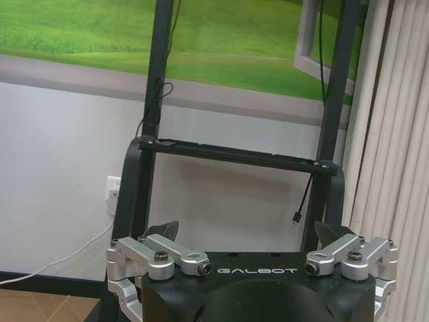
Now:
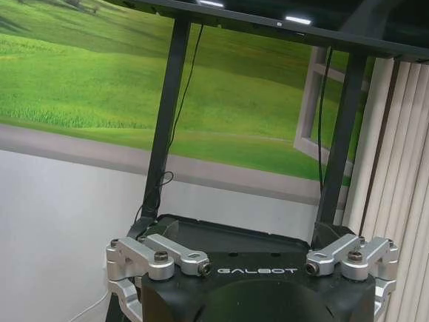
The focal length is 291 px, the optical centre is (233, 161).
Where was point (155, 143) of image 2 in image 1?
[152, 58]
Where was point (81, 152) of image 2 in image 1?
[75, 79]
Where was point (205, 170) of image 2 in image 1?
[205, 94]
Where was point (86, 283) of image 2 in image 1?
[89, 217]
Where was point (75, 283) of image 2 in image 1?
[78, 216]
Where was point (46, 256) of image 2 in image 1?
[46, 190]
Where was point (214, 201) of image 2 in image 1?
[215, 126]
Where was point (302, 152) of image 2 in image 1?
[303, 72]
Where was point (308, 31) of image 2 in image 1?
out of view
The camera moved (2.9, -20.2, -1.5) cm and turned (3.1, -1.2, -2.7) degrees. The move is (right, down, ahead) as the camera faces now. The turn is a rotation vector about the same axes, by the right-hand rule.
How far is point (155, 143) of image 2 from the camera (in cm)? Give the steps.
Same point in image 1: (152, 58)
Lens distortion: small
Corrected for the turn = (152, 58) rotated by (-3.1, 1.2, 2.7) degrees = (164, 72)
Shift in y = 72 − 143 = -71 px
Pixels from centre = 72 − 161 = -89 px
Depth = (focal length × move down − pixels from centre × move ahead) / shift = (291 × (-20.2) − (-89) × (-1.5)) / (-71) = (-5878.2 − 133.5) / (-71) = -6011.7 / (-71) = 84.7 cm
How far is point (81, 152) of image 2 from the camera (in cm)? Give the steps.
Same point in image 1: (75, 79)
Lens distortion: small
Corrected for the turn = (75, 79) rotated by (-3.1, 1.2, 2.7) degrees = (89, 90)
Shift in y = 90 − 152 = -62 px
Pixels from centre = 90 − 161 = -71 px
Depth = (focal length × move down − pixels from centre × move ahead) / shift = (291 × (-20.2) − (-71) × (-1.5)) / (-62) = (-5878.2 − 106.5) / (-62) = -5984.7 / (-62) = 96.5 cm
